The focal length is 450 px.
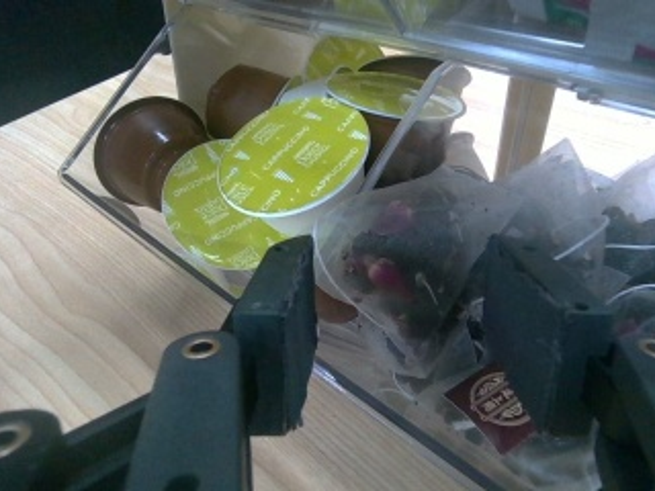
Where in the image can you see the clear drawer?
(115, 123)

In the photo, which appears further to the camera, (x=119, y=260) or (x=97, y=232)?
(x=97, y=232)

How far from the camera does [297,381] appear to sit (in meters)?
0.079

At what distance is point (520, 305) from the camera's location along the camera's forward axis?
0.079 m

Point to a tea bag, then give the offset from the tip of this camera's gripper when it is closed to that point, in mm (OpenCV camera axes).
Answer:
(412, 262), offset (5, -2, 8)

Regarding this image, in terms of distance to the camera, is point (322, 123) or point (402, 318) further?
point (322, 123)

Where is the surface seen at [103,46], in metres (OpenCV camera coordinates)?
(-0.497, -0.445, 1.028)

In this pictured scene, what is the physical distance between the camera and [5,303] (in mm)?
253

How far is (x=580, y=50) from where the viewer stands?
0.306ft

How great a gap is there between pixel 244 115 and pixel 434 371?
13.8 cm

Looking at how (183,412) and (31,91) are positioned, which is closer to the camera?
(183,412)

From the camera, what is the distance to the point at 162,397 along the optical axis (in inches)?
2.34

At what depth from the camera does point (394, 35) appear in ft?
0.389

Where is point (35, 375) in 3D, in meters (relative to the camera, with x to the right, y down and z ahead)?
(-0.135, 0.061, 0.218)

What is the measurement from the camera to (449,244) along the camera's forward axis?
0.397 ft

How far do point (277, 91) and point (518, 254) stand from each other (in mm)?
144

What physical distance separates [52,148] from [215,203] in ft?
0.899

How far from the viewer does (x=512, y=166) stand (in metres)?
0.219

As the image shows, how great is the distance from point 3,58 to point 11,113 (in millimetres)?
111
